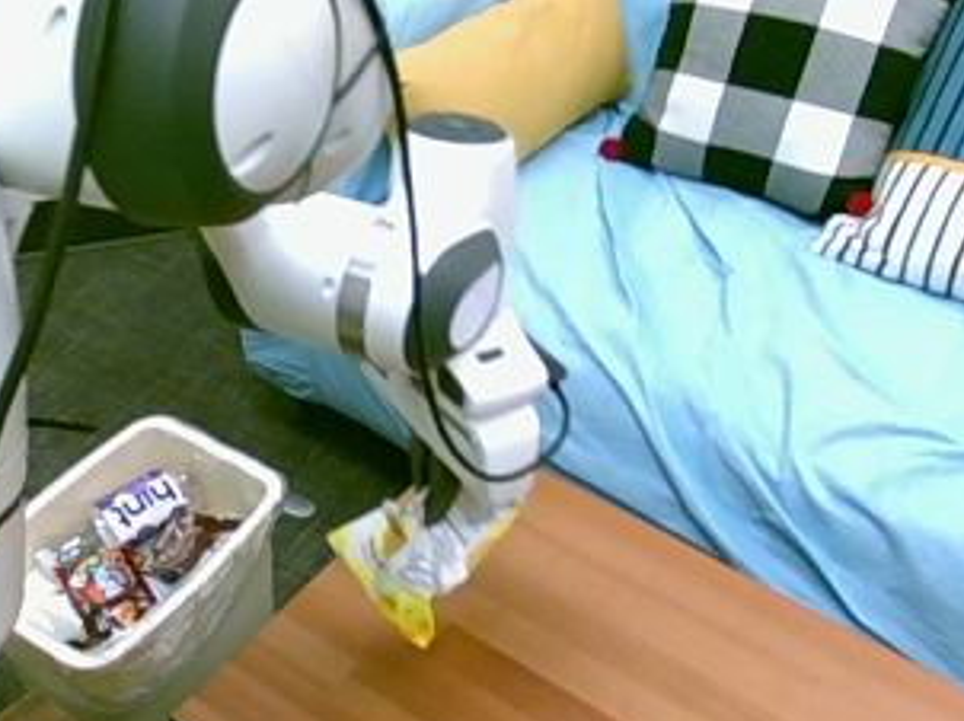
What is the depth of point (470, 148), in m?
0.77
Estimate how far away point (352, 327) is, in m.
0.76
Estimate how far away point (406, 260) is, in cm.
74.2
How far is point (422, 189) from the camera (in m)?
0.77
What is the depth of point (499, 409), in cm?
84.8
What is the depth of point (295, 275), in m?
0.77
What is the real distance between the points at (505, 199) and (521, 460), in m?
0.18
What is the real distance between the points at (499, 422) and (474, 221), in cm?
14.8
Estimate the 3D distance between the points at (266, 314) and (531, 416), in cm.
20.3
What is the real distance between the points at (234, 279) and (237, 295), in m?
0.01
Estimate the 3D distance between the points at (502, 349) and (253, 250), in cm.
19.9
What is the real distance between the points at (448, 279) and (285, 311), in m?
0.11
